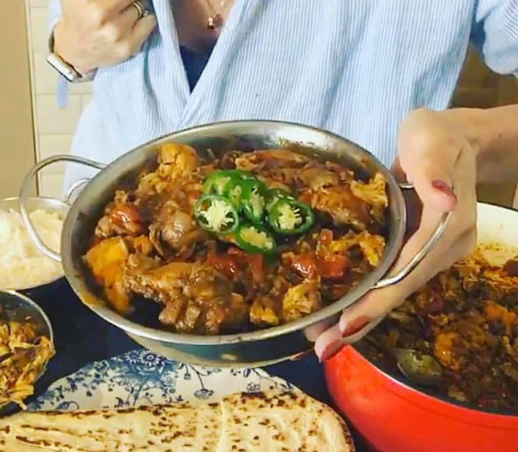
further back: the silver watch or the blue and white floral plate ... The silver watch
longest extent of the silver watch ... 4.2 cm
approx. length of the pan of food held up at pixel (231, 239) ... 22.8 cm
